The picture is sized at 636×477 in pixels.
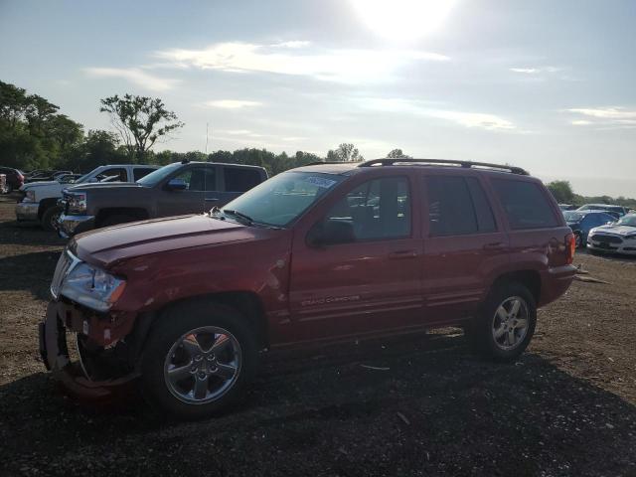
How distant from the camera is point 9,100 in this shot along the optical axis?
64625mm

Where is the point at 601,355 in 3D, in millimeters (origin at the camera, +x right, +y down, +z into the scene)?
(3068, 1263, 5738)

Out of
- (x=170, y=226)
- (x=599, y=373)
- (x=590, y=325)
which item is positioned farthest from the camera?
(x=590, y=325)

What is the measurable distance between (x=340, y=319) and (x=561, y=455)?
179 centimetres

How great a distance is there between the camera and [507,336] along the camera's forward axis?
527 centimetres

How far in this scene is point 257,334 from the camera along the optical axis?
4.02 m

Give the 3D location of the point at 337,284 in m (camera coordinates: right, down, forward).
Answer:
(0.15, 0.36, 4.13)

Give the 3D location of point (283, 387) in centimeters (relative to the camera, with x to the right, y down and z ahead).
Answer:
(-28, 121, 433)

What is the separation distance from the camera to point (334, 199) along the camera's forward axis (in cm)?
424

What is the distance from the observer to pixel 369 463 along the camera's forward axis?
328 cm

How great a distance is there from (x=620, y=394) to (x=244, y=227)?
3611mm

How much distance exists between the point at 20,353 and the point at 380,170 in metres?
3.55

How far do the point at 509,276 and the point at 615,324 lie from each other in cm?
296

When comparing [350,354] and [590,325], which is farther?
[590,325]

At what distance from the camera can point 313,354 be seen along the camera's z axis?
17.0 ft

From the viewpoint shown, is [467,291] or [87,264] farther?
[467,291]

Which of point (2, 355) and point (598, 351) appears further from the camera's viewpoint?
point (598, 351)

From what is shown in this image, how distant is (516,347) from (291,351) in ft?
7.35

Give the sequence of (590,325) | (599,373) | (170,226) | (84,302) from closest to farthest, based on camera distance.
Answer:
1. (84,302)
2. (170,226)
3. (599,373)
4. (590,325)

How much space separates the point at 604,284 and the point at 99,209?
9.92 metres

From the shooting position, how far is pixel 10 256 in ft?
32.3

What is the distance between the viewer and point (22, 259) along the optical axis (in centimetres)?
959

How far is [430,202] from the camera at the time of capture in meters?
4.77
